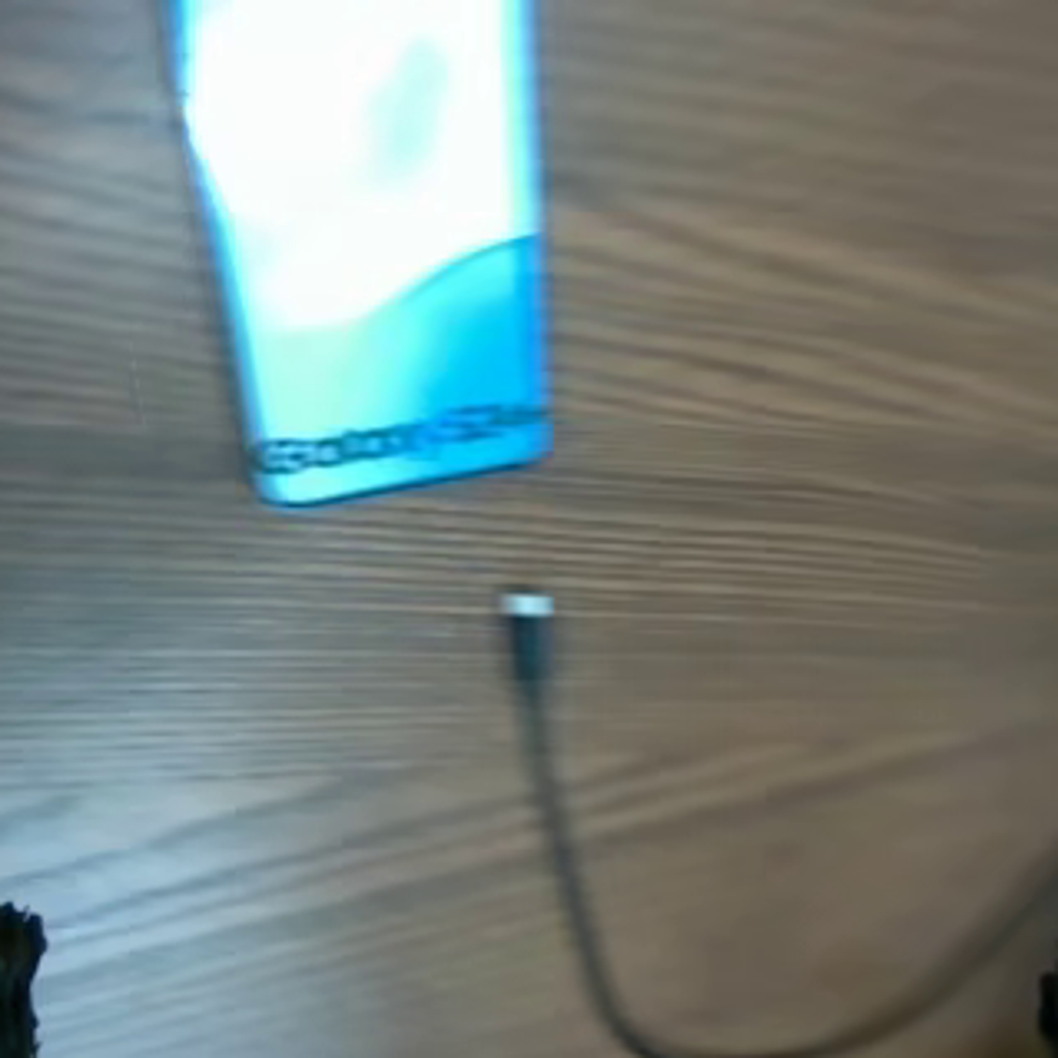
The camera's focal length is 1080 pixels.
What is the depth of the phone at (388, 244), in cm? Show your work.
Actual span ≈ 7.6 cm
Edge pixels: (218, 253), (539, 237)
Span in the image = sqrt((539 - 218)^2 + (253 - 237)^2) = 321 px
Distance from the camera = focal length * actual span / span in the image = 1080 * 7.6 / 321 = 25.6 cm
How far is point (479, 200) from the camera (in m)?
0.253
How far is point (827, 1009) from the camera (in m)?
0.442
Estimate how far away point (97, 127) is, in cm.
21.9
